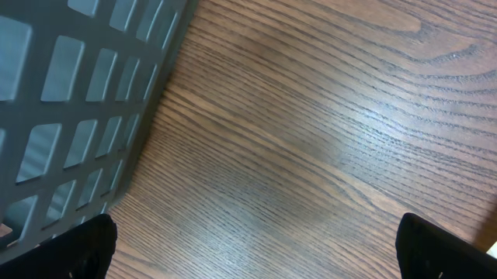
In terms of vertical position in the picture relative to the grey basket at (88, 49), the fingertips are further down.
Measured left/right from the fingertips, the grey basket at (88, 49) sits 77 millimetres left.
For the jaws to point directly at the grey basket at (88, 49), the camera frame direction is up.
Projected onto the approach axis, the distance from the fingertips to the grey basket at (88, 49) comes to 57 millimetres.
